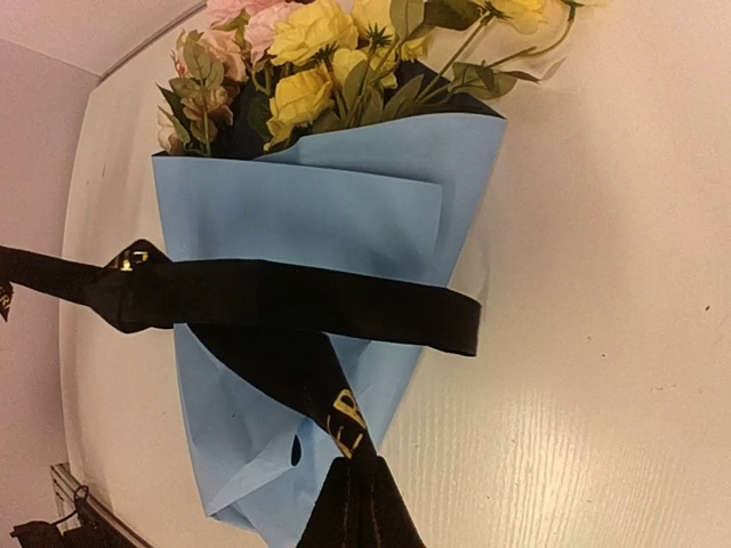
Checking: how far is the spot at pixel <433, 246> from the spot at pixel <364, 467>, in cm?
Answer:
12.5 centimetres
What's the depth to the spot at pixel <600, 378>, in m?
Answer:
0.187 metres
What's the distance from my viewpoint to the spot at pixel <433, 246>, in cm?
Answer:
18.8 centimetres
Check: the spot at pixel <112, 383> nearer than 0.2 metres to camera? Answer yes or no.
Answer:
No
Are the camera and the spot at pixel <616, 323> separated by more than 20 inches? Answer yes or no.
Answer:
No
